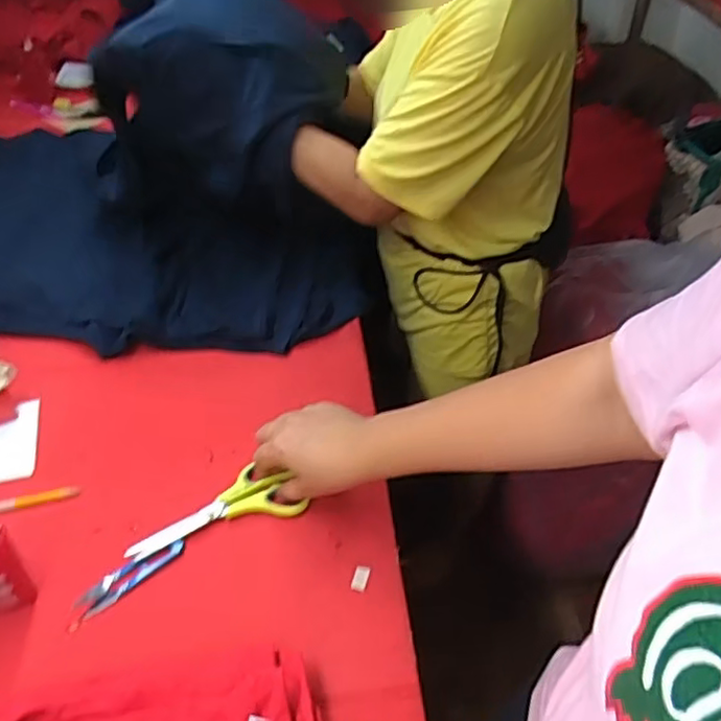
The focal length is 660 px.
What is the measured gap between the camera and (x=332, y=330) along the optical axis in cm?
90.5

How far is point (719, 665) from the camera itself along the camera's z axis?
22.4cm

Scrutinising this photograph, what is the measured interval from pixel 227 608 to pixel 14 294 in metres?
0.55

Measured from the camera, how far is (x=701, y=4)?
1384 mm

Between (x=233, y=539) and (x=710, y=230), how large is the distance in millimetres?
1217

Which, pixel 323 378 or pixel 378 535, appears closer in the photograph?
pixel 378 535

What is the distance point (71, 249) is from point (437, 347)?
560 millimetres

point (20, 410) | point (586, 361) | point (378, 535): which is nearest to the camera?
point (586, 361)

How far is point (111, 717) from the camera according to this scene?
1.644 ft

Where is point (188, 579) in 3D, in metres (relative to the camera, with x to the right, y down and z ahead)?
(-0.159, 0.203, 0.614)

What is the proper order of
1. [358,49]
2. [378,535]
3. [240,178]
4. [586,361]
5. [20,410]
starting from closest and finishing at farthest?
[586,361] → [378,535] → [20,410] → [240,178] → [358,49]

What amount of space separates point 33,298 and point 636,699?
0.85 m

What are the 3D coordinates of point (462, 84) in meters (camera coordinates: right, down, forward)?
(0.113, -0.306, 0.735)

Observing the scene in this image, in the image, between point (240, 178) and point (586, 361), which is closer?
point (586, 361)

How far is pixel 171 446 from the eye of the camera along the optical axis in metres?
0.74

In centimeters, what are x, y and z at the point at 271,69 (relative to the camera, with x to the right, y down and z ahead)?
(-11.0, -36.0, 82.0)

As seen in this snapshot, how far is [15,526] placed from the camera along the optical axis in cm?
64.7

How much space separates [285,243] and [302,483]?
1.377ft

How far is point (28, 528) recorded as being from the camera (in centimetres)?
64.7

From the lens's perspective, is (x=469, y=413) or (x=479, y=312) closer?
(x=469, y=413)

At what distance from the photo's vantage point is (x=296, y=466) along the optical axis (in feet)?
2.03

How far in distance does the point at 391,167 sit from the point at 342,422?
35.2 cm

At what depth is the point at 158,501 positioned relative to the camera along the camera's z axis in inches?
26.95
